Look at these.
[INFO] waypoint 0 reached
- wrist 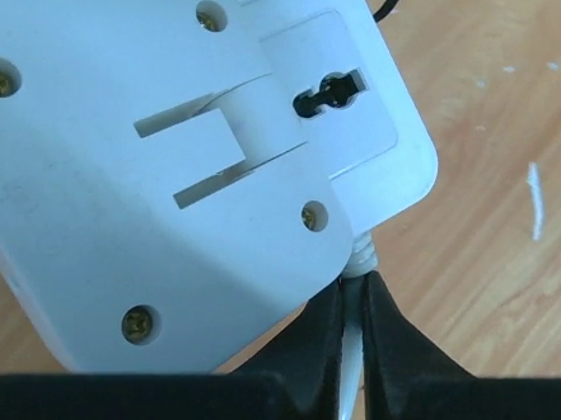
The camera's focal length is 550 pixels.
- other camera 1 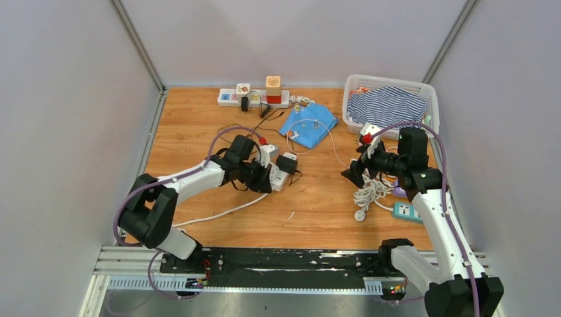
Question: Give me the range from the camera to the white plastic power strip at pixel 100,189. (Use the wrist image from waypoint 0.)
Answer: 0.090 metres

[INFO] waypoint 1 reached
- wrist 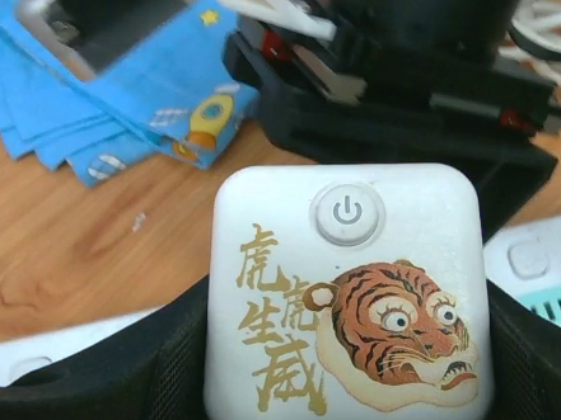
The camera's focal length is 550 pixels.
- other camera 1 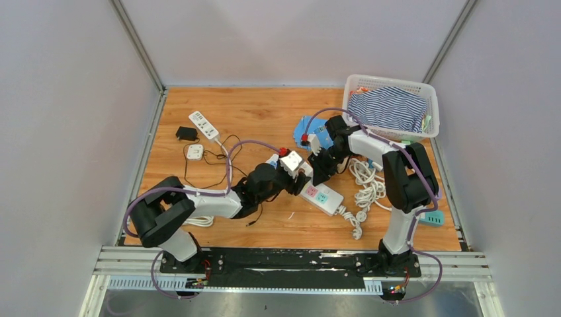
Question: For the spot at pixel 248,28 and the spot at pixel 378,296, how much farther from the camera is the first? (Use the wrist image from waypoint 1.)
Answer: 0.062 metres

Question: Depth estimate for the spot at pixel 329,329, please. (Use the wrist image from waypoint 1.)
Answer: 0.106 metres

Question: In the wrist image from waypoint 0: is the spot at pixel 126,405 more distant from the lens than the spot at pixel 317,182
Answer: No

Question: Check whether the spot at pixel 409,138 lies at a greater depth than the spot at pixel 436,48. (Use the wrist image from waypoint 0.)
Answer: No

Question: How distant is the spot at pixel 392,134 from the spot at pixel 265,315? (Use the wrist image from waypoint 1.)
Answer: 0.067 metres

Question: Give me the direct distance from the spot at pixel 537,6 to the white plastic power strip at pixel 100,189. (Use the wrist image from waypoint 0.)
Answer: 0.180 metres

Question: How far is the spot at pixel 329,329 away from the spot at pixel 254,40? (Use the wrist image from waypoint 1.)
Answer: 0.095 metres

